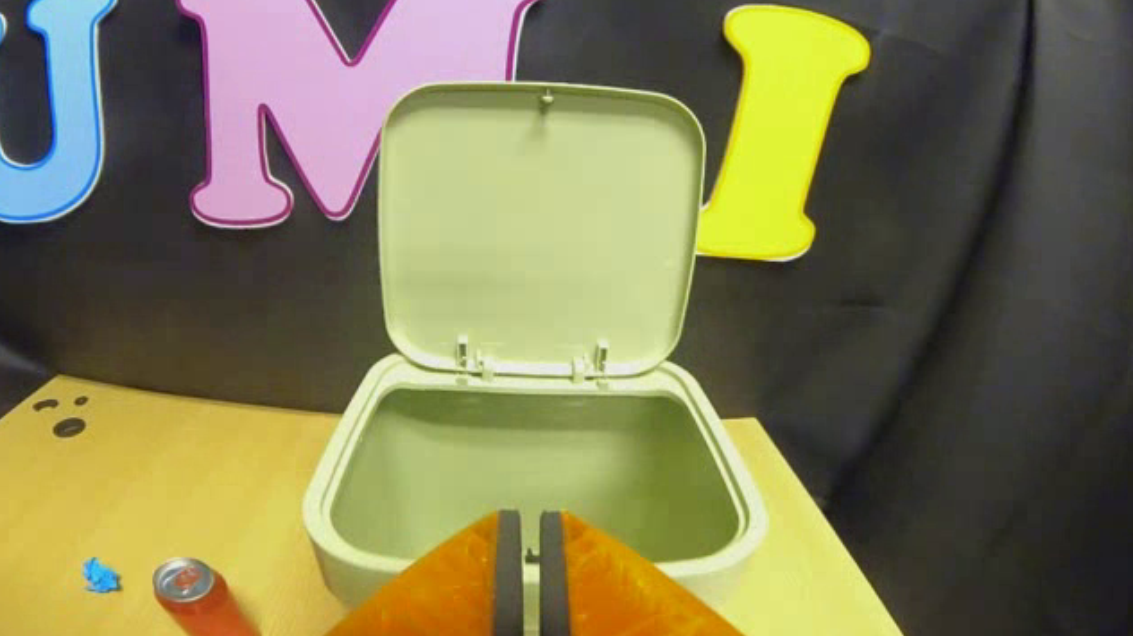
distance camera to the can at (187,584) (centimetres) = 31.0
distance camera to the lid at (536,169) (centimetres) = 30.7
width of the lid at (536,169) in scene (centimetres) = 18.0
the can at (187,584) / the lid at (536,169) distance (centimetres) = 41.4
